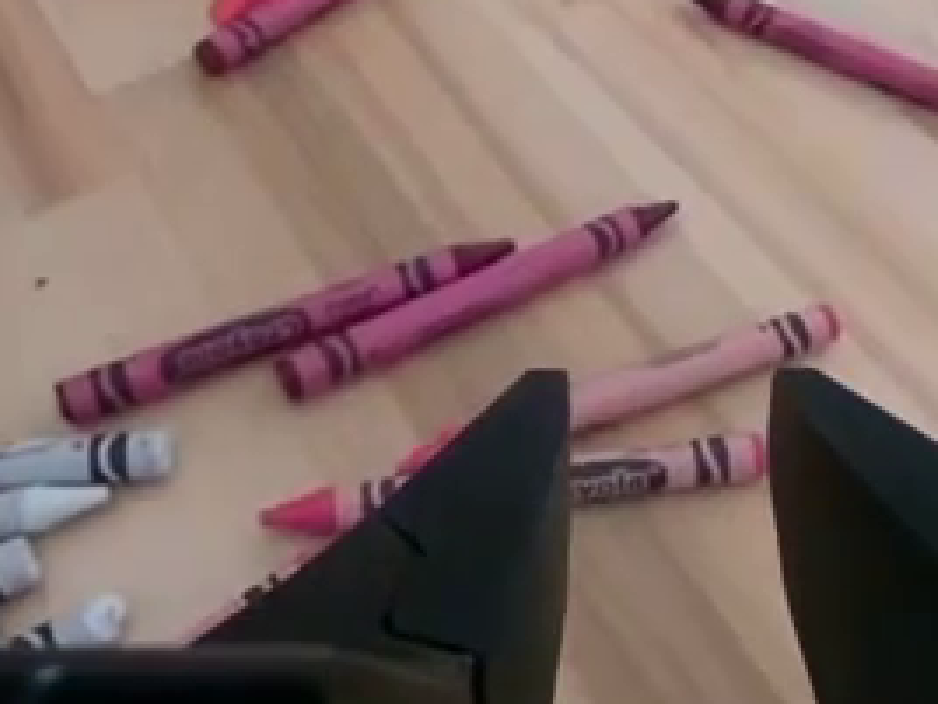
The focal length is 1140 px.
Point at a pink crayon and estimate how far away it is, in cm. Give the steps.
Position in the image: (180, 362)
Opposite edges: (60, 408), (505, 241)
Size in the image = √((505 − 60)² + (408 − 241)²) = 475 px
Physical size ≈ 8.9 cm
Depth = focal length × physical size ÷ size in the image = 1140 × 8.9 ÷ 475 = 21.4 cm
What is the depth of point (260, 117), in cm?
25.7
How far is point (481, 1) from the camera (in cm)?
28.6
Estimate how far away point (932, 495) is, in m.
0.077
